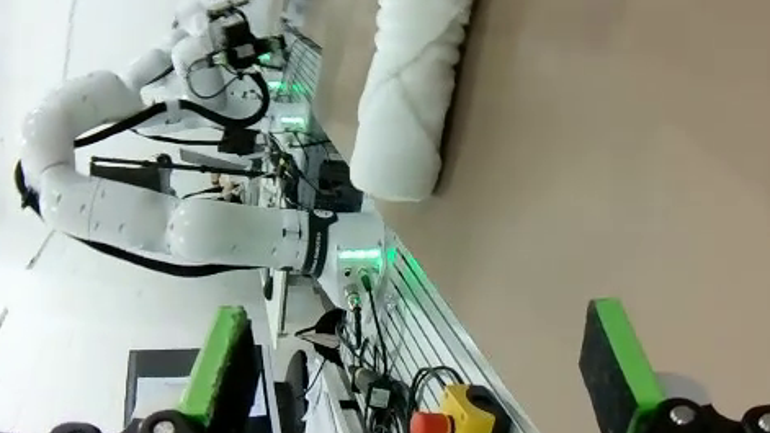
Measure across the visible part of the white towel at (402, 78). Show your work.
Real size ~ 7.5 cm
Edge pixels: (368, 72), (453, 87)
Size in pixels = sqrt((453 - 368)**2 + (87 - 72)**2) = 86 px
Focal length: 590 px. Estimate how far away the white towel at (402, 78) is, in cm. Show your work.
Distance = focal length * real size / size in pixels = 590 * 7.5 / 86 = 51.5 cm
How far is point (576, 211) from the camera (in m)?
0.350
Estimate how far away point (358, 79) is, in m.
0.865
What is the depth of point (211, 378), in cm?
10.7
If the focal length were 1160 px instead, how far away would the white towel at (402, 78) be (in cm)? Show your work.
Distance = focal length * real size / size in pixels = 1160 * 7.5 / 86 = 101.2 cm
